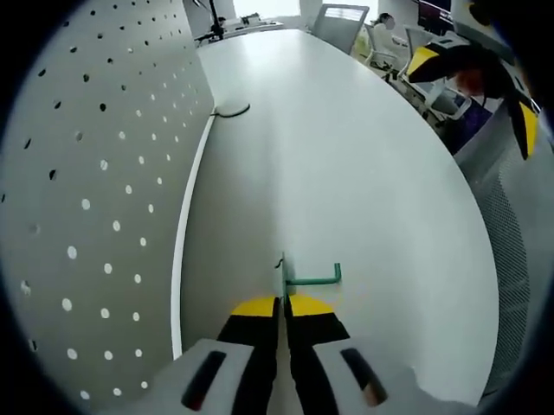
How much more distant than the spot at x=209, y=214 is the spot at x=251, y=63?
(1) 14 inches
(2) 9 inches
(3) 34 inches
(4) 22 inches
2
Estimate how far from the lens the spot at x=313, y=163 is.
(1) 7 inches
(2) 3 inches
1
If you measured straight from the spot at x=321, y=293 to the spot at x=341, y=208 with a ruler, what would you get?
3 inches
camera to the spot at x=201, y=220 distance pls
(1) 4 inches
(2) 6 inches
2
